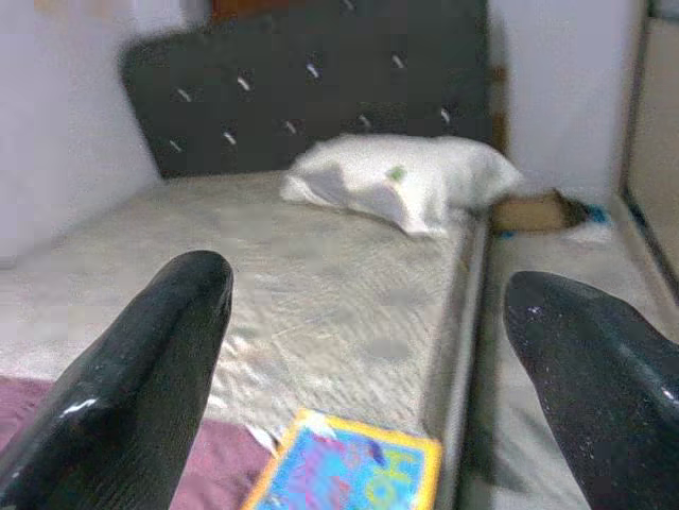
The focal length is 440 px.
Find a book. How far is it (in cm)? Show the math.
Pixel: (346, 474)
Opposite edges: (272, 460), (439, 460)
Size in pixels = 439 - 272 = 167 px
Physical size: about 19.2 cm
Depth = focal length * physical size / size in pixels = 440 * 19.2 / 167 = 50.6 cm
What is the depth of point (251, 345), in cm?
74.8
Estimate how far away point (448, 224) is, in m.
0.974
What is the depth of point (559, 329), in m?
0.079
